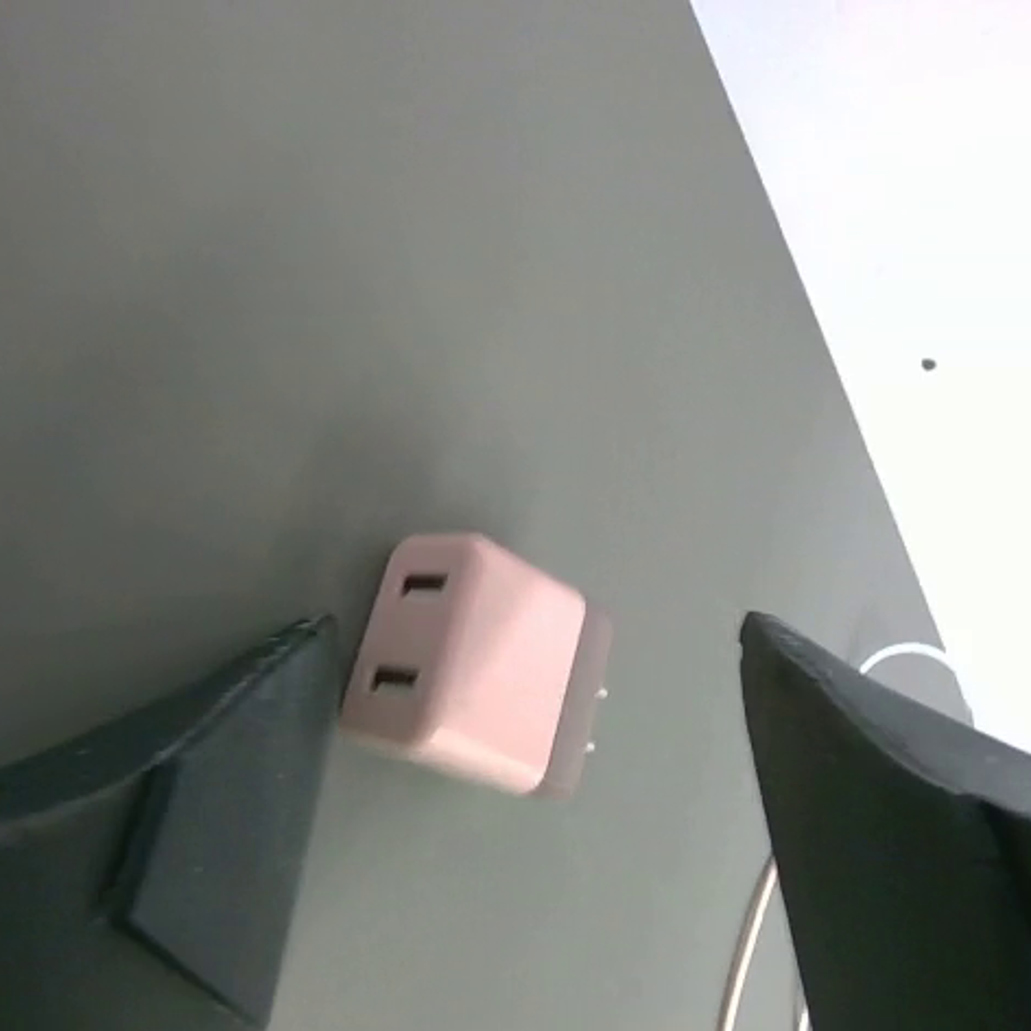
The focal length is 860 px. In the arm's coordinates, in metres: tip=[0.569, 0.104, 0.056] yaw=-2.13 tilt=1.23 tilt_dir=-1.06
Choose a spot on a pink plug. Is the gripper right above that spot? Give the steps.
Pink plug: pixel (477, 682)
Spot straight below the gripper: (513, 635)
Offset right in the image ~ -0.008 m
Offset up in the image ~ -0.008 m
Image right, in the arm's axes = (cos(yaw), sin(yaw)) = (cos(-2.13), sin(-2.13)) = (-0.531, -0.848)
Image up, in the arm's axes = (-sin(yaw), cos(yaw)) = (0.848, -0.531)
Move = offset right * image right + offset up * image up = -0.008 * (-0.531, -0.848) + (-0.008) * (0.848, -0.531) = (-0.003, 0.011) m
Goal = tip + move = (0.569, 0.104) + (-0.003, 0.011) = (0.566, 0.115) m
Length of the move = sqrt((-0.003)**2 + 0.011**2) = 0.011 m
Lined up (within 0.02 m)? 0.011 < 0.02, so yes
